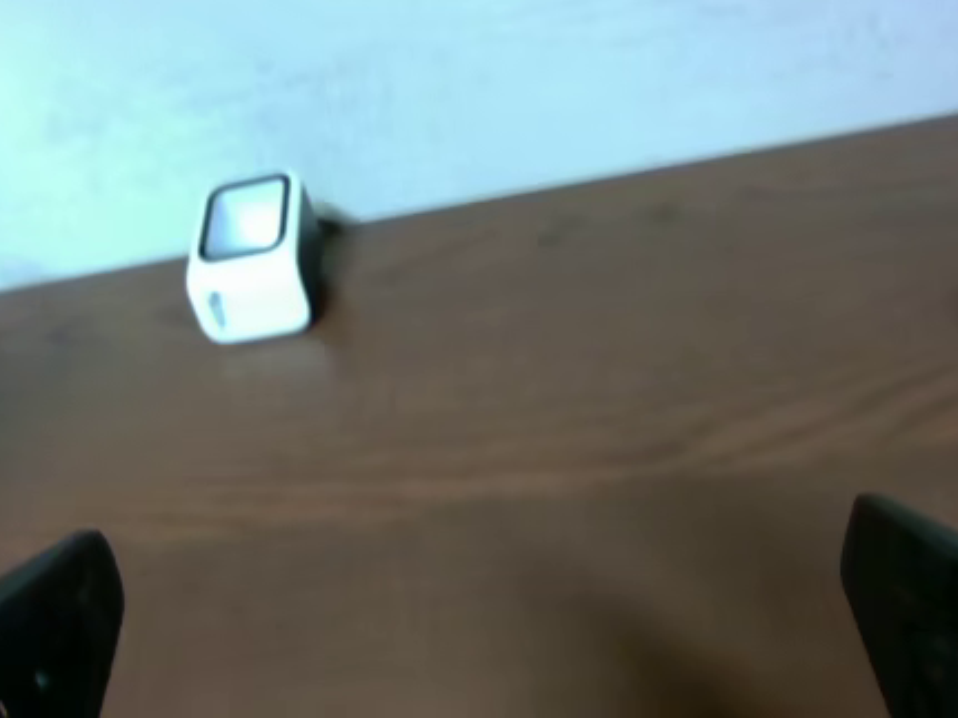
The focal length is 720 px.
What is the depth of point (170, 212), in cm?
67.3
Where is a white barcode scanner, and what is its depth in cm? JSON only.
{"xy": [256, 254], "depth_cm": 52.9}
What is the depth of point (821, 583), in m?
0.31
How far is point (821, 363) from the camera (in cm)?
41.5
